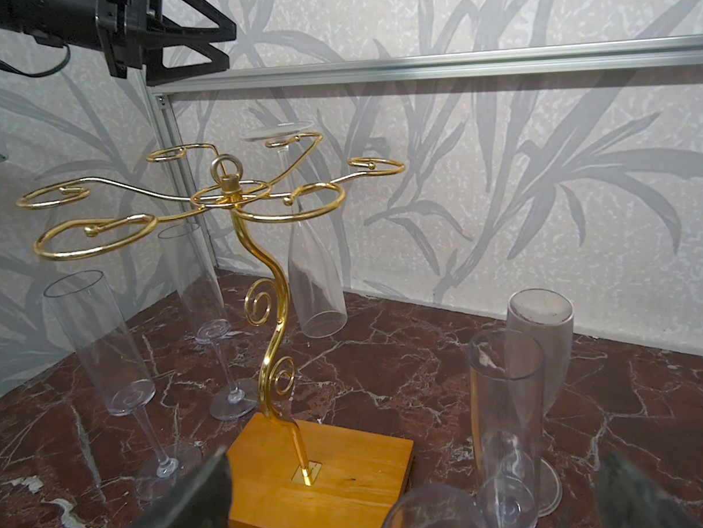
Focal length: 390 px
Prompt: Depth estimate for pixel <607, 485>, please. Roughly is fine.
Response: 8 centimetres.

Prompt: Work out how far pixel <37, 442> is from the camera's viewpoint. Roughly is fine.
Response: 60 centimetres.

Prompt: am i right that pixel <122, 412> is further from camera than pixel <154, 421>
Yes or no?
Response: No.

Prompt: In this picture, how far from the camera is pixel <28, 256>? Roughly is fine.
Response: 76 centimetres.

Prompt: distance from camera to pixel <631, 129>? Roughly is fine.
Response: 47 centimetres.

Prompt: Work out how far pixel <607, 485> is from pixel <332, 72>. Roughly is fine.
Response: 64 centimetres.

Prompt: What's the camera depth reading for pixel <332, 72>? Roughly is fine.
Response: 62 centimetres.

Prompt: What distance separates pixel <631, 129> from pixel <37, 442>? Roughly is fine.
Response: 89 centimetres.

